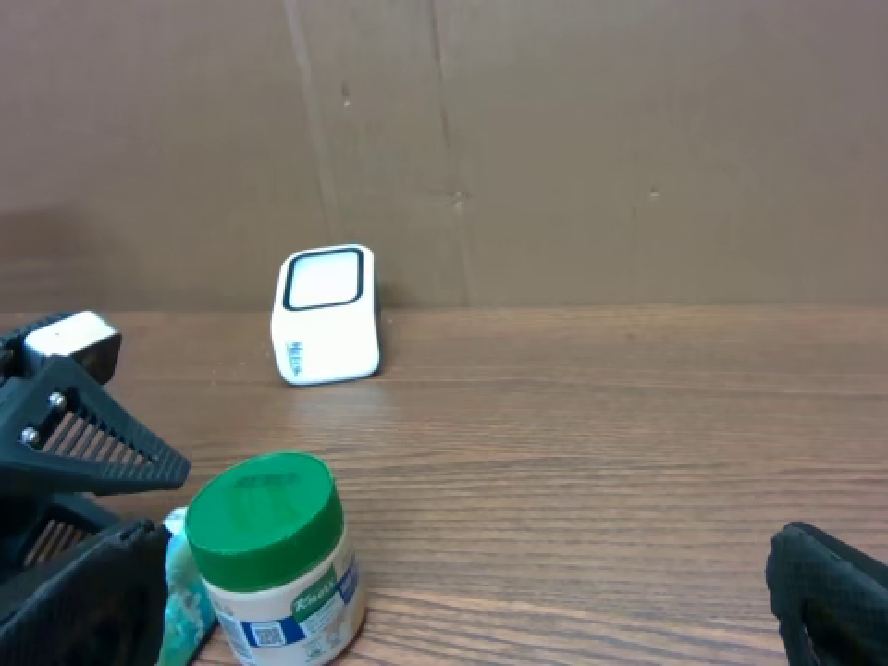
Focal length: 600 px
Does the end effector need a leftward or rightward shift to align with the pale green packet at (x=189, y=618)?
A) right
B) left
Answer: B) left
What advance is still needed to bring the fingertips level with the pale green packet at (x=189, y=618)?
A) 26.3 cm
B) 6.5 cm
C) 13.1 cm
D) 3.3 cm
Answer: C) 13.1 cm
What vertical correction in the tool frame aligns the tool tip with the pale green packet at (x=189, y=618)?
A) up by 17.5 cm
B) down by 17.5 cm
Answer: B) down by 17.5 cm
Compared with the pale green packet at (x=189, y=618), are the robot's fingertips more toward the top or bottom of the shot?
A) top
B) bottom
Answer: A) top
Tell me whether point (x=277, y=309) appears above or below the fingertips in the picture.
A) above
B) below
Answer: A) above
